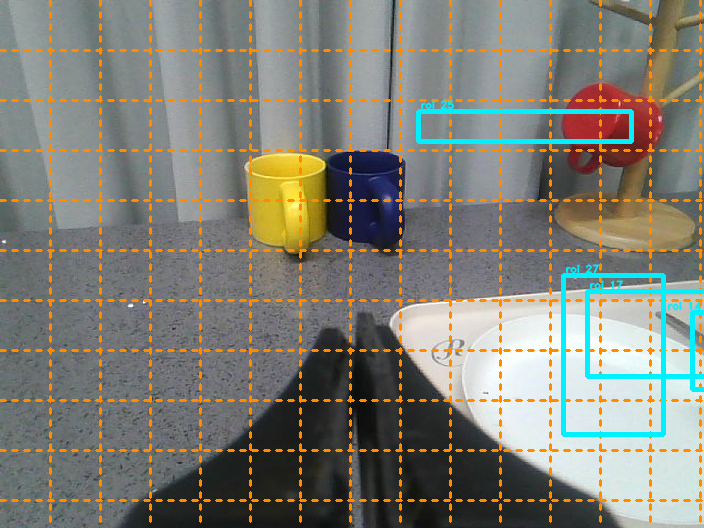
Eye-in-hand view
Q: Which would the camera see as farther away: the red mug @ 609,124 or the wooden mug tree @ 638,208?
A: wooden mug tree
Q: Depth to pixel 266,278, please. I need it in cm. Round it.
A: 53
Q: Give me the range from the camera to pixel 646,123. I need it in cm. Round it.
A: 53
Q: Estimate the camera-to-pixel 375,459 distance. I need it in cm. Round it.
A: 9
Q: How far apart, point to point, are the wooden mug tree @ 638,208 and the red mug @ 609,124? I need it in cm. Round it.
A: 16
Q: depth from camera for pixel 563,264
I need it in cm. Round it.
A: 55
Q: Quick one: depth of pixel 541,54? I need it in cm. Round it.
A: 62
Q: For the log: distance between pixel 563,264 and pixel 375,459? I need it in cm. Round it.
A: 51
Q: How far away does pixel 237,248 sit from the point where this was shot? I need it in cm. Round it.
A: 59
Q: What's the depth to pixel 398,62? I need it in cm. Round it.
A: 60
